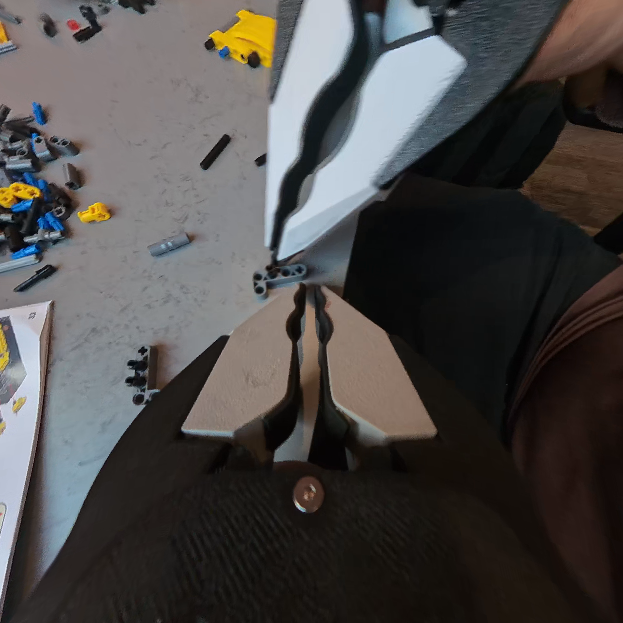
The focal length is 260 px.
Q: Camera-to-point (509, 225) range (millimetres)? Digits only.
A: 247
Q: Would you say the grey L-shaped beam at pixel (281, 274) lies more than 80 millimeters from where the camera is? Reply YES or NO.
A: YES
Q: Find which of point (286, 109) and point (235, 120) lies farther from the camera.
A: point (235, 120)
Q: the camera and point (205, 249) less than 400 millimeters apart? Reply YES or NO.
A: YES
Q: Tell me how far into the scene point (459, 0) sits, measured from the camera. Report lengths in millimetres. Digits only.
A: 76
Q: In the actual world, point (205, 249) is how far from point (410, 339) (millimetres)? Digits only.
A: 198
Q: I want to know how far point (410, 339) is from the camera. Report lengths in millimetres. Digits only.
A: 255
Q: At what distance from the camera does point (27, 222) appear (millimetres)? Digits only.
A: 161
